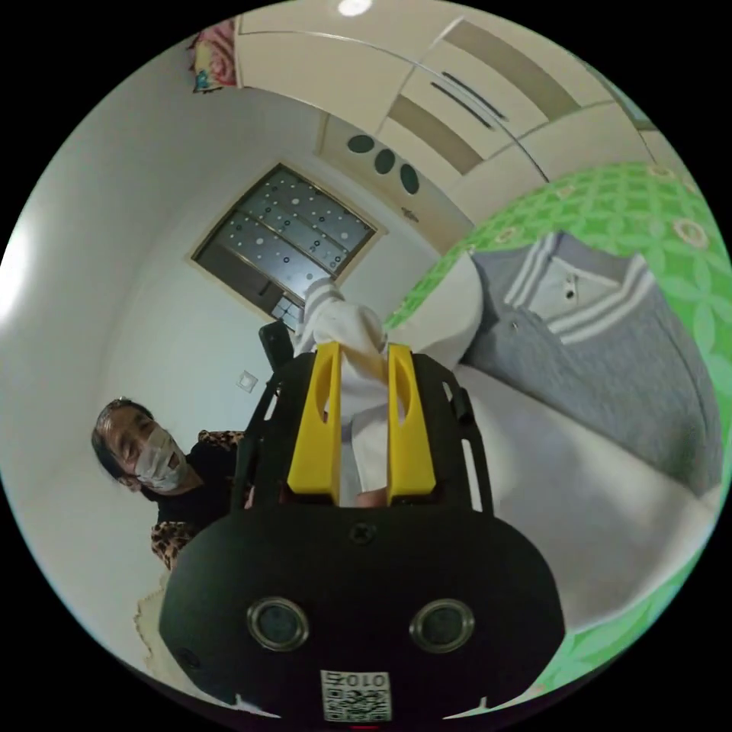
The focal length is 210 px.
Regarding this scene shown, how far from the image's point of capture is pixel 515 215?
1.216 feet

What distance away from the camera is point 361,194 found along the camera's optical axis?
1799mm

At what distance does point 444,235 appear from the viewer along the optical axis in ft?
5.64

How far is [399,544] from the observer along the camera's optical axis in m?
0.04

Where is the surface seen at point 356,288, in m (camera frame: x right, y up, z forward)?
(-0.103, 0.850, 2.054)

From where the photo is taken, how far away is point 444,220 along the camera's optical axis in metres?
1.55

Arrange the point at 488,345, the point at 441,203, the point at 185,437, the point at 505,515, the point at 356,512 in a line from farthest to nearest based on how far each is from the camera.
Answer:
the point at 185,437, the point at 441,203, the point at 488,345, the point at 505,515, the point at 356,512

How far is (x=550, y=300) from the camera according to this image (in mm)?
192

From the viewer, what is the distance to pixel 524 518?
0.361 feet

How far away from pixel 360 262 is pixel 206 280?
1.59m

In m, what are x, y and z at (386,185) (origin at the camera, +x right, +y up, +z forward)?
(0.194, 1.780, 1.565)

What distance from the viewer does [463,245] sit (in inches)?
21.67

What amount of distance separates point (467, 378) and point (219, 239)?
100.92 inches

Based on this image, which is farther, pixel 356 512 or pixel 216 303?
pixel 216 303

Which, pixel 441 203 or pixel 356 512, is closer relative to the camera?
pixel 356 512

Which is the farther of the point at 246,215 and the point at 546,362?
the point at 246,215

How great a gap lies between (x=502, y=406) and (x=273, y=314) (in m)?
2.18

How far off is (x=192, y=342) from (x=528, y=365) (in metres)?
2.52

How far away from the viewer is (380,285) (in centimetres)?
209.4

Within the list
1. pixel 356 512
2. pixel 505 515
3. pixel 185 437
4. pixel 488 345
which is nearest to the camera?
pixel 356 512

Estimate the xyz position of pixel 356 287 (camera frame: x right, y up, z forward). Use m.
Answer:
(-0.103, 0.865, 2.051)

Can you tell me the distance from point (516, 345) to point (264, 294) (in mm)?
2214

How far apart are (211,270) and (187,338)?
2.448ft
